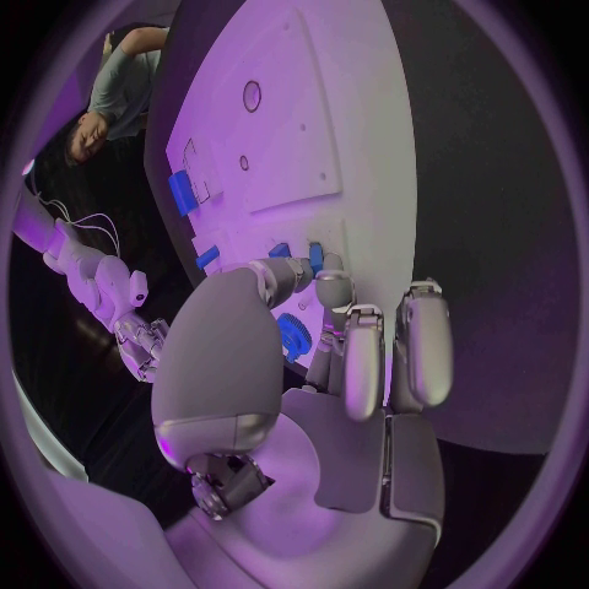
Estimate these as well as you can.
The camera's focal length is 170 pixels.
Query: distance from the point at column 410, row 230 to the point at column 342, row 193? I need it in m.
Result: 0.051
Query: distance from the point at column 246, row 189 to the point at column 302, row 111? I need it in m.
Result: 0.087
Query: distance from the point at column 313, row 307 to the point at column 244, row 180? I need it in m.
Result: 0.134
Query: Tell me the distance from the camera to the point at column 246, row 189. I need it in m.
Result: 0.151
